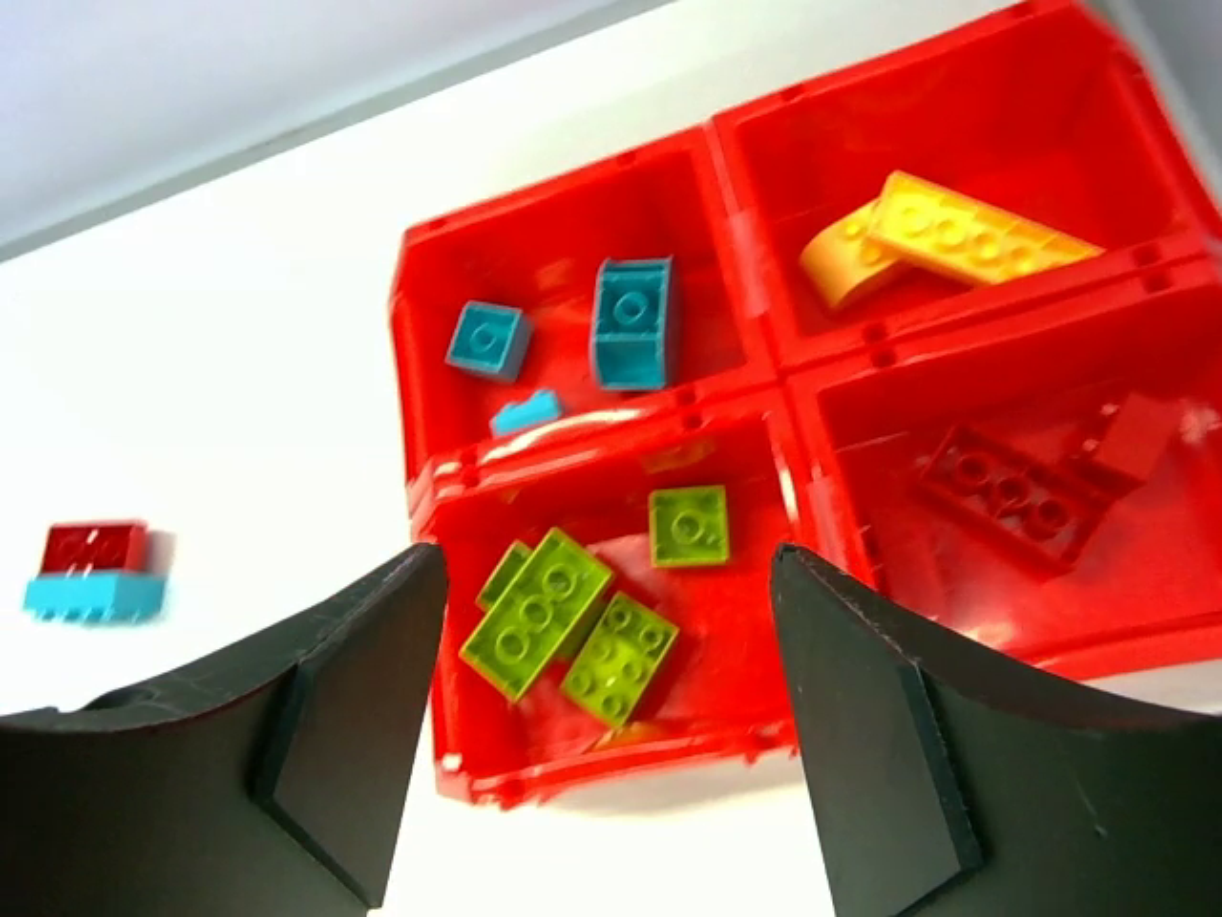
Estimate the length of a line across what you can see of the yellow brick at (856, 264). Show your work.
Physical size ≈ 3.6 cm
Opposite edges: (832, 224), (872, 291)
Size in pixels = sqrt((872 - 832)^2 + (291 - 224)^2) = 78 px
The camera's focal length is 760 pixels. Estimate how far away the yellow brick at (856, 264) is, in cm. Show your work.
Depth = focal length * physical size / size in pixels = 760 * 3.6 / 78 = 35.1 cm
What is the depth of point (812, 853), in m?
0.292
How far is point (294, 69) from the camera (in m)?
0.472
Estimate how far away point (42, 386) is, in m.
0.486
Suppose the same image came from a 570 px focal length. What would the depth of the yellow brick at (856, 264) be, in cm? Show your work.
Depth = focal length * physical size / size in pixels = 570 * 3.6 / 78 = 26.3 cm
